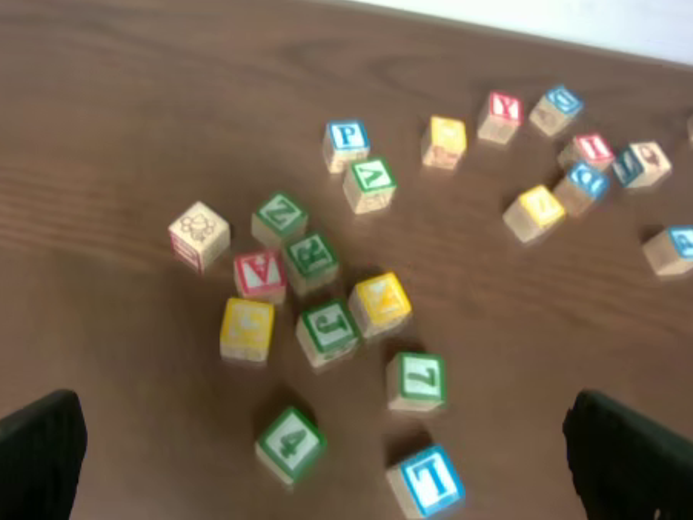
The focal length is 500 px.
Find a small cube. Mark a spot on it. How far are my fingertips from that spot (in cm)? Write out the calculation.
Where the fingertips would meet: pixel (316, 420), depth ≈ 9.5 cm
Small cube: pixel (678, 251), depth ≈ 39.4 cm
Ahead = object depth - fingertip depth = 39.4 - 9.5 = 29.9 cm
Right of the fingertips ≈ 28.5 cm
Down from the fingertips ≈ -2.7 cm
Distance = sqrt(ahead^2 + right^2 + down^2) = sqrt(29.9^2 + 28.5^2 + (-2.7)^2) = 41.4 cm
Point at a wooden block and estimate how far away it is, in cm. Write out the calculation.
Location: (292, 440)
Edges: (269, 470), (311, 423)
Size in the image = sqrt((311 - 269)^2 + (470 - 423)^2) = 63 px
True size ≈ 3.5 cm
Distance from the camera = focal length * true size / size in the image = 500 * 3.5 / 63 = 27.8 cm
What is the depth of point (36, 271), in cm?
34.1
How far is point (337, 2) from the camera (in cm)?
52.9
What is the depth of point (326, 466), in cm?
30.7
